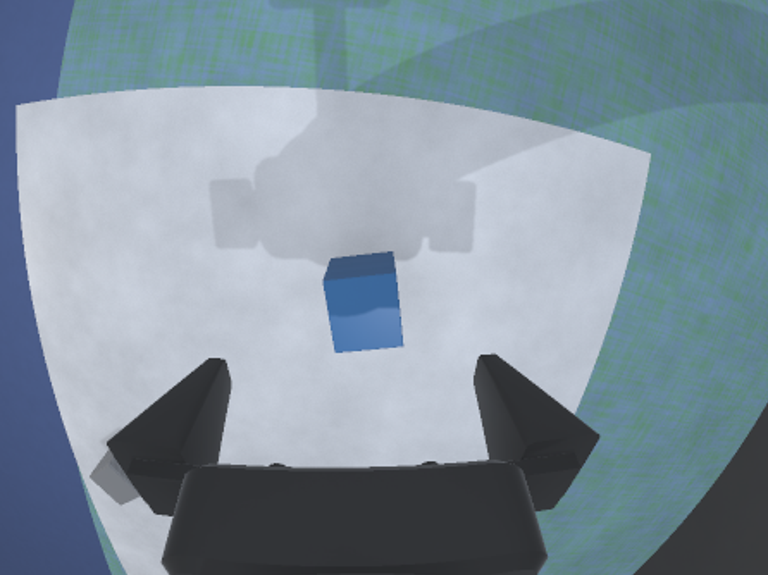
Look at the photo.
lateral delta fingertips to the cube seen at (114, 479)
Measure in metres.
That's 0.175 m to the left.
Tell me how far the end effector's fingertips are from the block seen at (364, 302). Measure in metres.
It's 0.058 m.
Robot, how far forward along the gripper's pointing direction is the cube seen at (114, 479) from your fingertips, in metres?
Still 0.042 m.
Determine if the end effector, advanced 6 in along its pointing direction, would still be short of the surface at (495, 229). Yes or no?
no
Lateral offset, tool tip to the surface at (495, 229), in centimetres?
Approximately 7.7 cm to the right.
